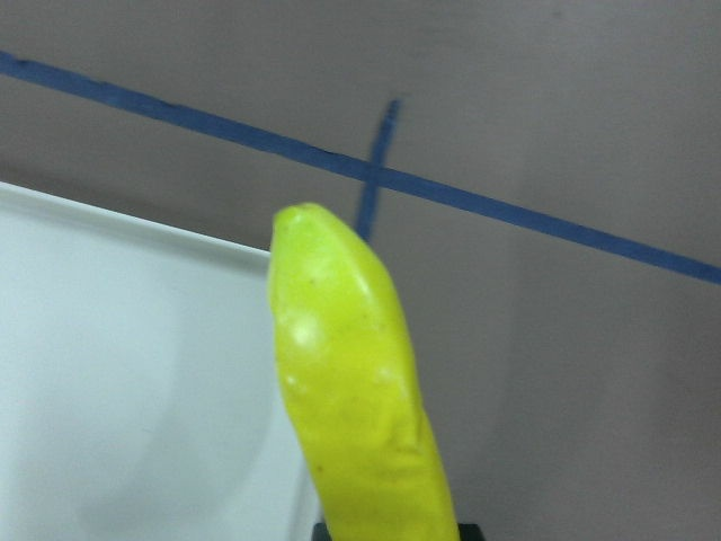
1. Which object lies further away from the lens, point (99, 196) or point (594, 274)?
point (594, 274)
2. What depth would a depth sensor at the camera report for point (525, 225), in m? Number only.
0.293
3. how much further back is point (269, 177) compared to point (321, 386)
(in m) Number only.
0.117
4. Please report the distance between the lens and point (477, 437). (in m) Number only.
0.292
5. I'd like the distance from the camera to point (45, 263). (in m) Number only.
0.240
6. Find the real distance, not the image one, between point (321, 386) and point (99, 196). (in m) Number only.
0.165
